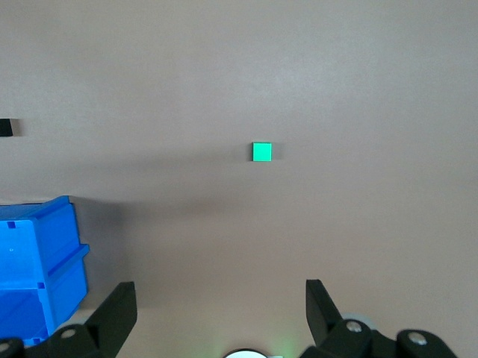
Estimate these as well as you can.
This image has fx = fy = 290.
> Is the green cube at (261, 149) small enough across to fit between gripper fingers set to 0.85 inches?
No.
> which way does the green cube at (261, 149) move in the image to get to the blue bin at (43, 289), up or down?
down
> To get the blue bin at (43, 289) over to the green cube at (261, 149), would it have to go right or left in the image?
right
